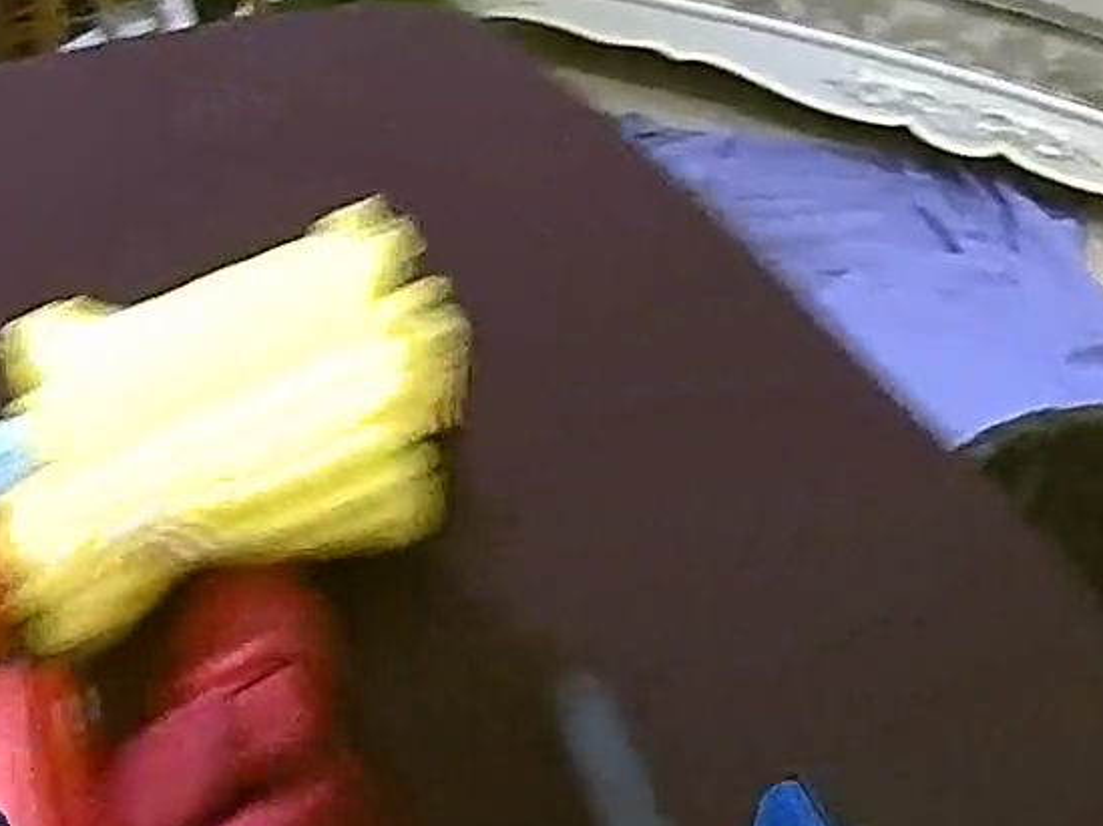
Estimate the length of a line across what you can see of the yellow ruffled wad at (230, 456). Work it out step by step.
Physical size ≈ 4.3 cm
Edge pixels: (176, 291), (265, 561)
Size in the image = √((265 - 176)² + (561 - 291)²) = 284 px
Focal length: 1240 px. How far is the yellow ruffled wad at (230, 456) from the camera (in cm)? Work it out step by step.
Distance = focal length · physical size / size in the image = 1240 · 4.3 / 284 = 18.8 cm
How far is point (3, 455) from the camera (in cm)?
22.5
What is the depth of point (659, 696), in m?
0.193
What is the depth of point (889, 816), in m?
0.174
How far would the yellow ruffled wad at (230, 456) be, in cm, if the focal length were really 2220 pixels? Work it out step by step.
Distance = focal length · physical size / size in the image = 2220 · 4.3 / 284 = 33.6 cm
